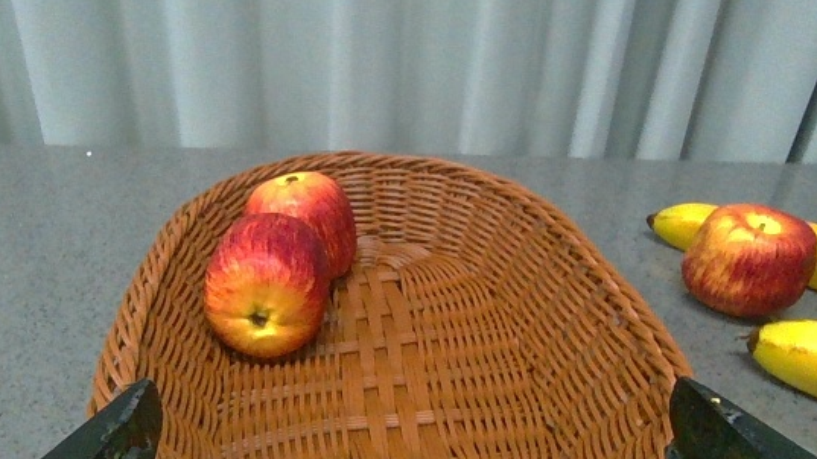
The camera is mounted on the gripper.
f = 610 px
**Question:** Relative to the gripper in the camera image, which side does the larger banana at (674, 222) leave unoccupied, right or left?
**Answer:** Left.

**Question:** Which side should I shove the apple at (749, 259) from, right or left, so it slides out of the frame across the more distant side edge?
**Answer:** Right.

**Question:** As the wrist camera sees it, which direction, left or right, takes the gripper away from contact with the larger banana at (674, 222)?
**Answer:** Left.

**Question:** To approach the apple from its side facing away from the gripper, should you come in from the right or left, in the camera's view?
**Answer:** Right.

